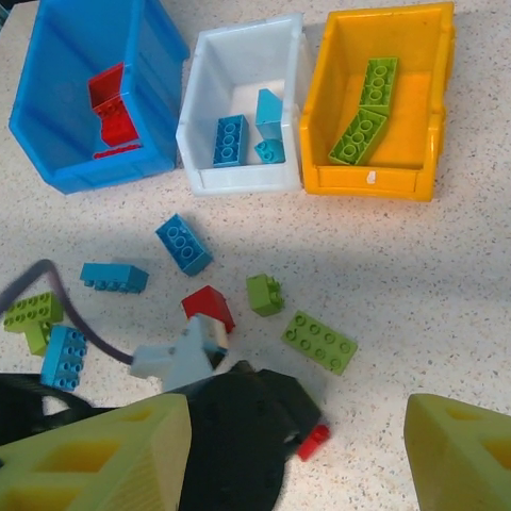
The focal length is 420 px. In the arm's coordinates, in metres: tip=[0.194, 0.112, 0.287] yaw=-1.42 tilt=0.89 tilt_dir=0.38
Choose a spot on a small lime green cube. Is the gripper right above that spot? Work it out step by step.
Small lime green cube: pixel (264, 293)
Going straight down, the gripper lands at: (389, 429)
Gap right in the image ≈ -0.097 m
Gap up in the image ≈ 0.116 m
Image right, in the arm's axes = (cos(yaw), sin(yaw)) = (cos(-1.42), sin(-1.42)) = (0.150, -0.989)
Image up, in the arm's axes = (-sin(yaw), cos(yaw)) = (0.989, 0.150)
Move = gap right · image right + gap up · image up = -0.097 · (0.150, -0.989) + 0.116 · (0.989, 0.150) = (0.100, 0.113) m
New position = tip + move = (0.194, 0.112) + (0.100, 0.113) = (0.294, 0.225) m
Distance to move = √(0.100² + 0.113²) = 0.151 m
Lined up (within 0.02 m)? 0.151 ≥ 0.02, so no
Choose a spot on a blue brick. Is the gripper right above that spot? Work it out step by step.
Blue brick: pixel (184, 244)
Going straight down, the gripper lands at: (389, 429)
Gap right in the image ≈ -0.189 m
Gap up in the image ≈ 0.181 m
Image right, in the arm's axes = (cos(yaw), sin(yaw)) = (cos(-1.42), sin(-1.42)) = (0.150, -0.989)
Image up, in the arm's axes = (-sin(yaw), cos(yaw)) = (0.989, 0.150)
Move = gap right · image right + gap up · image up = -0.189 · (0.150, -0.989) + 0.181 · (0.989, 0.150) = (0.151, 0.214) m
New position = tip + move = (0.194, 0.112) + (0.151, 0.214) = (0.345, 0.326) m
Distance to move = √(0.151² + 0.214²) = 0.262 m
Lined up (within 0.02 m)? 0.262 ≥ 0.02, so no
